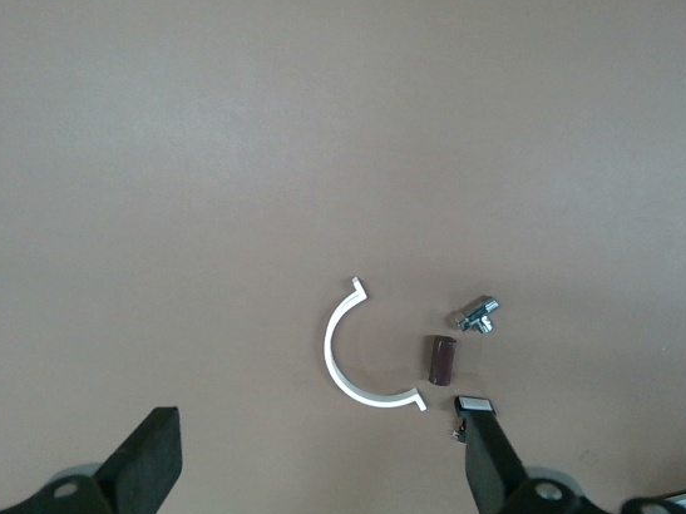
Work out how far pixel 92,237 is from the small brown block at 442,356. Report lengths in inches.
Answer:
19.3
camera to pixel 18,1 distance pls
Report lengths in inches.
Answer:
24.1
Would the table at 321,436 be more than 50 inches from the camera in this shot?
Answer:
No
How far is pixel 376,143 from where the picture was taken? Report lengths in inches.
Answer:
24.8
